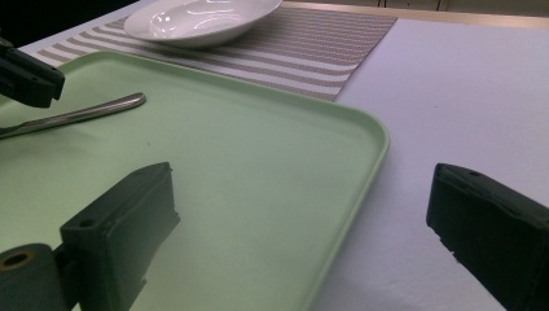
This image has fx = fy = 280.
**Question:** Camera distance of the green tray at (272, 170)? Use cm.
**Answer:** Around 18.8 cm.

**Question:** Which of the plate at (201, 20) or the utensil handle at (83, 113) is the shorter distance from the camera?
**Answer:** The utensil handle.

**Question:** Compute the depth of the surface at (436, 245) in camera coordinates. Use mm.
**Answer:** Around 143 mm.

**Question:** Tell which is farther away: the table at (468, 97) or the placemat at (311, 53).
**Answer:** The placemat.

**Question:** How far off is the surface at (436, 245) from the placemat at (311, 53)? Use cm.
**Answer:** Around 22.9 cm.

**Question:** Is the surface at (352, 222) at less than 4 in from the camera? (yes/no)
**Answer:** No.

